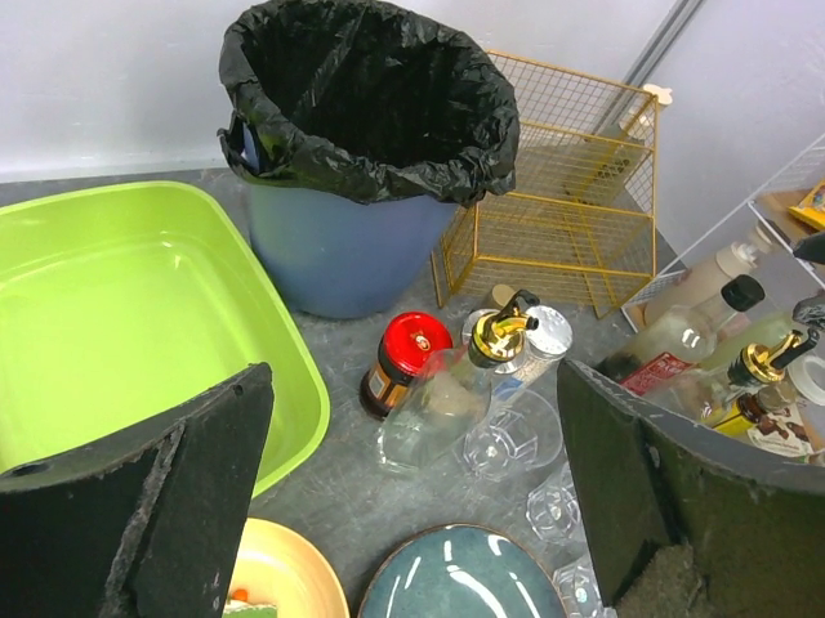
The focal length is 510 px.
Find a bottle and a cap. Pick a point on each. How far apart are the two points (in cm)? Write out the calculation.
Bottle: at (679, 337), depth ≈ 53.3 cm
Cap: at (743, 292), depth ≈ 46.8 cm
Gap in the image plane ≈ 5.3 cm
Depth gap = 53.3 - 46.8 = 6.5 cm
Straight-line distance = √(gap in the image plane² + depth gap²) = √(5.3² + 6.5²) = 8.4 cm
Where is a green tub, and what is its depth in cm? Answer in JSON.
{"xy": [138, 299], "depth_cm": 54.8}
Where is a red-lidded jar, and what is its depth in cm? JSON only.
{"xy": [414, 335], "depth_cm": 47.0}
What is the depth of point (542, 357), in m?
0.494
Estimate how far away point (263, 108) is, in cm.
36.5
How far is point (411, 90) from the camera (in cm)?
54.3
